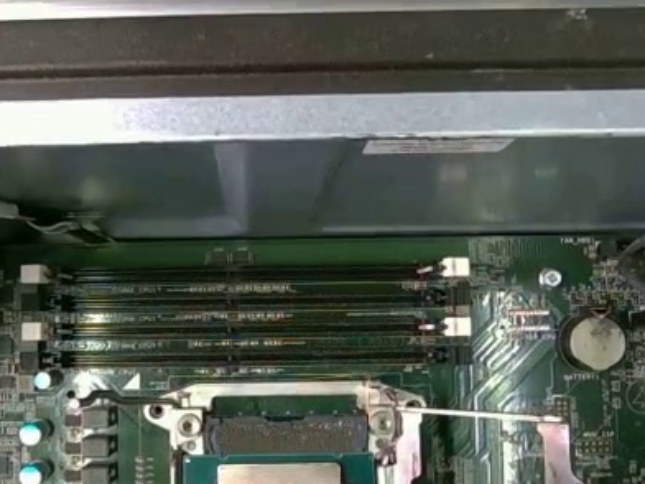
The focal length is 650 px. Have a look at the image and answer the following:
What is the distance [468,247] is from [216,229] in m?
0.094

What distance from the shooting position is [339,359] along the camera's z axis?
9.41 inches

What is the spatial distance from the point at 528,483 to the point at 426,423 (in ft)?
0.141

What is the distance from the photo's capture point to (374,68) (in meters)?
0.099

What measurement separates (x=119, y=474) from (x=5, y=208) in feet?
0.342

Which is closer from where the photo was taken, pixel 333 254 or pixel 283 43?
pixel 283 43

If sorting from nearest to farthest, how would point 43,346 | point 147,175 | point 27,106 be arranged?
point 27,106 < point 147,175 < point 43,346

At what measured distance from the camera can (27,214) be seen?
0.203 metres

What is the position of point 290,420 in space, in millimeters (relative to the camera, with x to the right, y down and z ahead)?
(-12, 65, 234)

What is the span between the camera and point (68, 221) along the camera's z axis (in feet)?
0.707

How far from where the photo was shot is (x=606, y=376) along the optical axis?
250mm

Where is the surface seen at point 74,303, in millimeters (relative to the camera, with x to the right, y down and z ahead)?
(-91, 22, 230)

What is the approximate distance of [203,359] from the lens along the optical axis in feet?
0.768

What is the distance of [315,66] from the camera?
0.097m

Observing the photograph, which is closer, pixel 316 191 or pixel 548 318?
pixel 316 191

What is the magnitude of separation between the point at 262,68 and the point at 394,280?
0.156 meters

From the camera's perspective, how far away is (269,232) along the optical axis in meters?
0.234

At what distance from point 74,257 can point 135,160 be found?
0.102m

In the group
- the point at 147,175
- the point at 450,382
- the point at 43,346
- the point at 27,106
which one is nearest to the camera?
the point at 27,106

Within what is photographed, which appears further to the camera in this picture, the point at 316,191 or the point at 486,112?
the point at 316,191

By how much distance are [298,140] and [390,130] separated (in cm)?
1.4

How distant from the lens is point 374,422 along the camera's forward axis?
23.2 cm

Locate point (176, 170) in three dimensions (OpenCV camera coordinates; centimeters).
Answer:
(-3.5, -1.7, 15.6)
